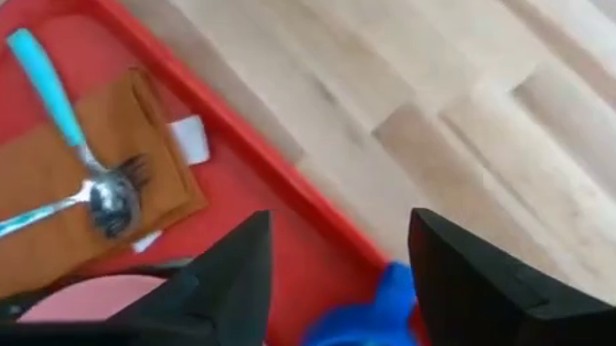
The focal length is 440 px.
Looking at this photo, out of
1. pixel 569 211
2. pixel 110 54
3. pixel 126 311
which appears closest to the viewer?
pixel 126 311

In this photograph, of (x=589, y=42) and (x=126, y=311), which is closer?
(x=126, y=311)

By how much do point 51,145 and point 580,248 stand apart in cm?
38.9

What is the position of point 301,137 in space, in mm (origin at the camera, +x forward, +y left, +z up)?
(323, 5, 26)

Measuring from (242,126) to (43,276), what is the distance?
0.613 feet

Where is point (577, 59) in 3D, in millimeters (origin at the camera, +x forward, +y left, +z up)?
(304, -188, 79)

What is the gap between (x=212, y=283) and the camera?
0.223 ft

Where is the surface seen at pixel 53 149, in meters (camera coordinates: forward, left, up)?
(0.330, 0.198, 0.018)

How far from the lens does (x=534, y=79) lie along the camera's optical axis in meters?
0.307

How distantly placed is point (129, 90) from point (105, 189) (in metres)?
0.076

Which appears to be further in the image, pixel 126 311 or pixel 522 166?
pixel 522 166

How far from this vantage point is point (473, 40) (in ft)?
1.026

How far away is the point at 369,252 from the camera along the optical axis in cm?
30.5

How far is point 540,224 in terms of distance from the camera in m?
0.301

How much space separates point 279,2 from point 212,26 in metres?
0.056

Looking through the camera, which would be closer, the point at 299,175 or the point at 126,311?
the point at 126,311

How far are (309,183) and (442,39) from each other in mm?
142

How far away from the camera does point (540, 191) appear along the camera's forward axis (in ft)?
0.992

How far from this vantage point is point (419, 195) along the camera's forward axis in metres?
0.311

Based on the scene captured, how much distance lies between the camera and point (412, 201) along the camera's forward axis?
0.311m

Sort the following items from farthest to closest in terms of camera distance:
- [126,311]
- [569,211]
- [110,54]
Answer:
[110,54] > [569,211] > [126,311]

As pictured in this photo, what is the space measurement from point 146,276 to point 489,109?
27.3cm

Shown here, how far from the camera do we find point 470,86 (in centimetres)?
31.1
